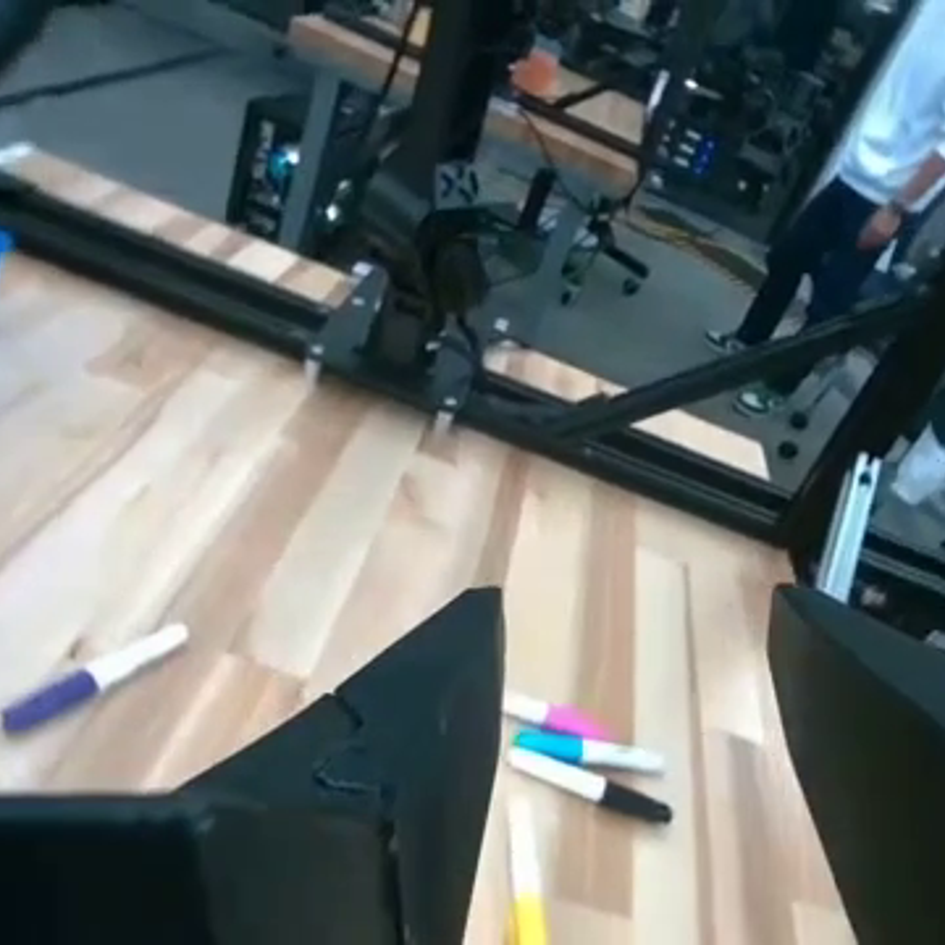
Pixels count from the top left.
For alignment with the purple marker seen at (122,665), the direction of travel is left.
Viewed through the wrist-mounted camera, the pale marker seen at (589,786) is displaced vertically from the gripper's boresight by 238 millimetres down.
To be aimed dead at the purple marker seen at (122,665), I should move in my camera view down.
Only counting the approach direction, the purple marker seen at (122,665) is forward of the fingertip plane by 234 millimetres.
In the pointing direction, the distance still to close between the jaws and the pale marker seen at (589,786) is 256 millimetres.
